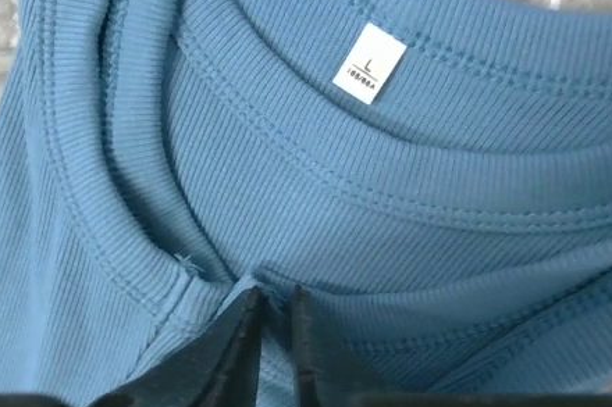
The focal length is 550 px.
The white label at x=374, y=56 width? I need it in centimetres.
1.1 cm
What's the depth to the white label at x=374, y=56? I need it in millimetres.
131 mm
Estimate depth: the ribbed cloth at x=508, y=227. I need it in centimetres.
12.8 cm
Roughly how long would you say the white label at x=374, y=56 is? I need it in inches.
0.6 in
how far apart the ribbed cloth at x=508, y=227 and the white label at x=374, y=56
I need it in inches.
2.0 in
